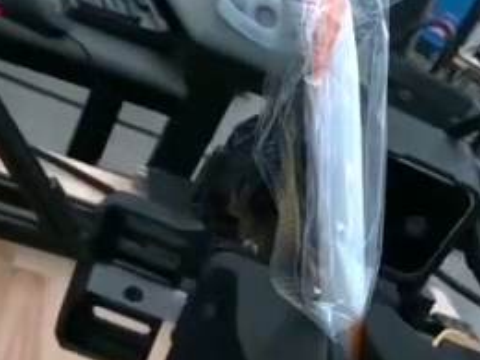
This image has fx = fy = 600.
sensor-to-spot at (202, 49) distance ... 0.877m
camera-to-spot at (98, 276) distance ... 0.198m
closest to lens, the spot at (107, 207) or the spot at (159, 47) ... the spot at (107, 207)
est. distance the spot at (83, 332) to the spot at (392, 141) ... 0.126m
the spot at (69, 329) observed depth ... 0.208m
